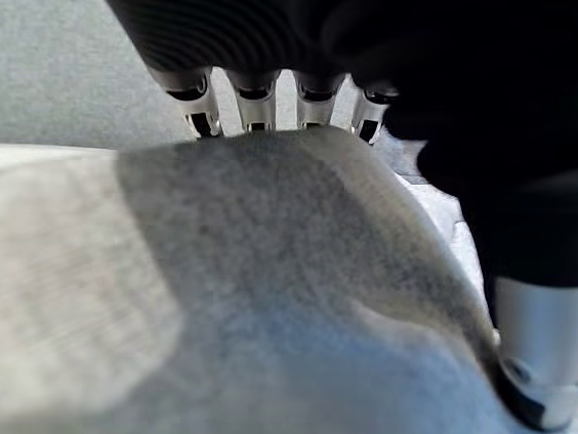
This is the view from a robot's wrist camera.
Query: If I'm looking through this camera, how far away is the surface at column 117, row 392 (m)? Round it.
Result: 0.07 m
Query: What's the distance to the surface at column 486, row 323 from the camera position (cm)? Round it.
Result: 10 cm
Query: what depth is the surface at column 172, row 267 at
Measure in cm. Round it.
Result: 9 cm
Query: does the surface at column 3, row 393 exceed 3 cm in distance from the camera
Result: yes
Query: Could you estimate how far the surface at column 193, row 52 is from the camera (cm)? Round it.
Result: 8 cm
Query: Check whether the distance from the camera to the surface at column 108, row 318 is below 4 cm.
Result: no
